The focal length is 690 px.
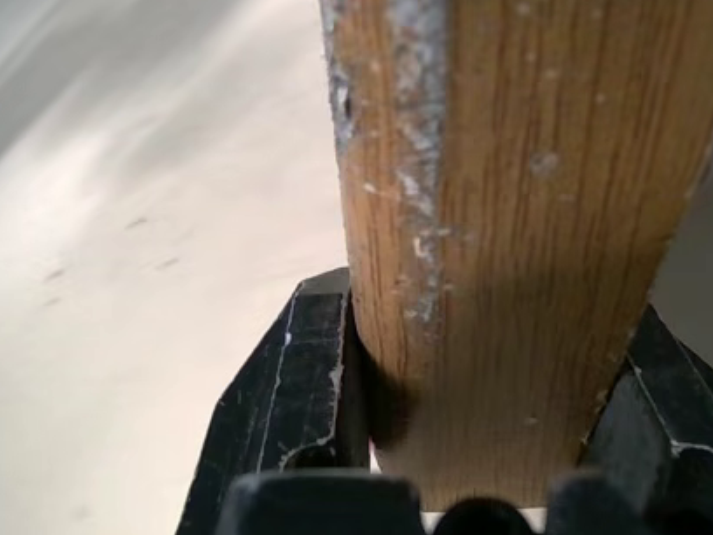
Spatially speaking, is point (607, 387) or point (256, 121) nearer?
point (607, 387)

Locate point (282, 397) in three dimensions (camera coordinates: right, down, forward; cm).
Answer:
(-0.7, 1.3, 6.8)

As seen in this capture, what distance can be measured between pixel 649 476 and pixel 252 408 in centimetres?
4.0

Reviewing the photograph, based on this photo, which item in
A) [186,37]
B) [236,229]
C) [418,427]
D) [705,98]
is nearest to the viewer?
[705,98]

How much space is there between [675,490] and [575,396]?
0.049ft

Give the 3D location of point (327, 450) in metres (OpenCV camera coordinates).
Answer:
(-0.003, 0.016, 0.062)

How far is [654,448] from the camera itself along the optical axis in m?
0.064

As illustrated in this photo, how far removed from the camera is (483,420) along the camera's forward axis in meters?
0.077

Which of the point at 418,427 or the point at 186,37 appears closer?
the point at 418,427

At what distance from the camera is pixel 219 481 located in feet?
0.208

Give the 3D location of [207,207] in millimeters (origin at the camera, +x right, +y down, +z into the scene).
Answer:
(-44, -18, 210)

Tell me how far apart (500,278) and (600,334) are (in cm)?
1.3

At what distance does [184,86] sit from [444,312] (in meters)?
0.211

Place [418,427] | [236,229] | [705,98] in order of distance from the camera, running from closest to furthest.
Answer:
[705,98], [418,427], [236,229]

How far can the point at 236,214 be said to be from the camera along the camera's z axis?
19.9cm

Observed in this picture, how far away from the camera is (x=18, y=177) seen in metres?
0.300

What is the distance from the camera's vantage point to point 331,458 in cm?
6.2

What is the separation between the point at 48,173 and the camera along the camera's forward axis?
0.284m

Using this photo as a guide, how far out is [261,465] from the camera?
61 millimetres

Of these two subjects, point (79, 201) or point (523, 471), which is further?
point (79, 201)

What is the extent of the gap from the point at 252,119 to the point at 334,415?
0.166 meters

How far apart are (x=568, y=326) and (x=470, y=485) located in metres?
0.034

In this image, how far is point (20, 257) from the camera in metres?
0.265
